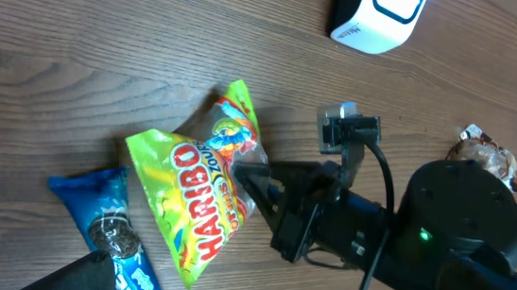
[request] Before grasping, in my camera's picture, do I need to go up or down to point straight at the white barcode scanner seen at column 376, row 12?
A. down B. up
[reply] B. up
[request] How far in the gripper's pointing direction does the white barcode scanner seen at column 376, row 12 lie beyond the fingertips?
A. 15.6 cm B. 7.9 cm C. 30.8 cm D. 4.0 cm
[reply] C. 30.8 cm
[request] how far do I still have to push forward to be even with the blue Oreo pack seen at column 93, row 193
A. 60.4 cm B. 14.9 cm C. 30.0 cm D. 7.4 cm
[reply] B. 14.9 cm
[request] How far across, left or right, is the blue Oreo pack seen at column 93, row 193 from the jaws?
A. left: 15.1 cm B. right: 15.1 cm
[reply] A. left: 15.1 cm
